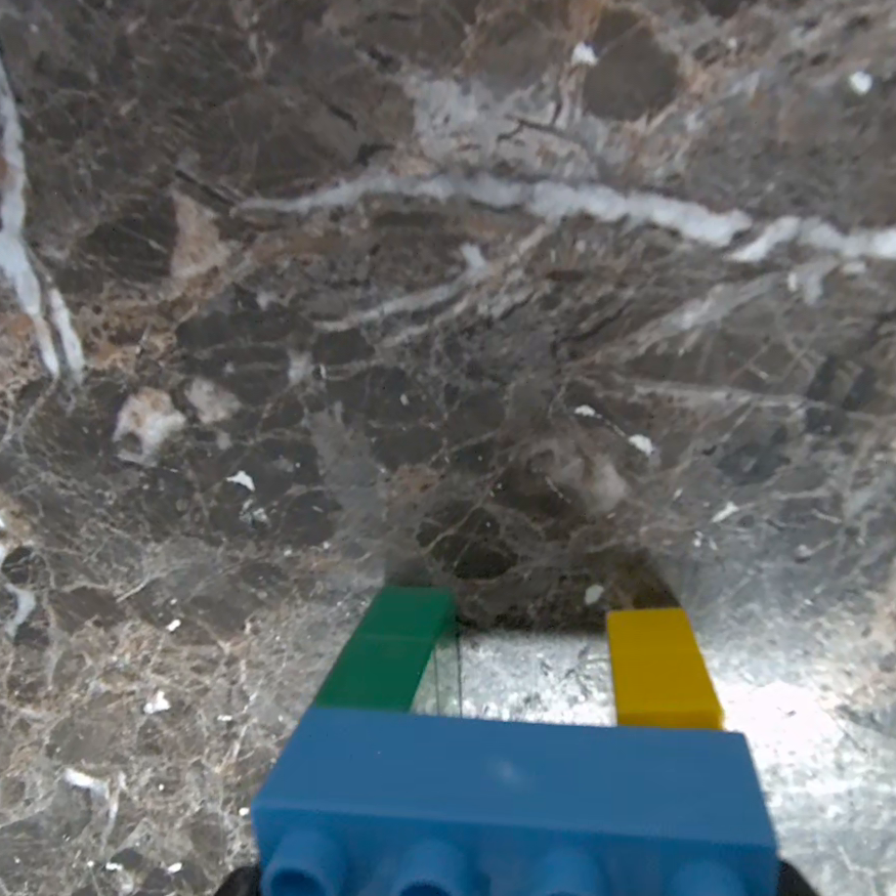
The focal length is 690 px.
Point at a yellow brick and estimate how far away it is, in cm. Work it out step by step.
Pixel: (667, 693)
Edge pixels: (613, 676), (704, 665)
Span in the image = sqrt((704 - 613)^2 + (676 - 665)^2) = 92 px
True span ≈ 1.5 cm
Depth = focal length * true span / span in the image = 690 * 1.5 / 92 = 11.2 cm
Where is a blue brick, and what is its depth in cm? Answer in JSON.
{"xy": [529, 872], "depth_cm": 8.1}
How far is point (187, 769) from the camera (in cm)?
15.8
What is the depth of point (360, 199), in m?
0.129
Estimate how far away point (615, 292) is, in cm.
12.7
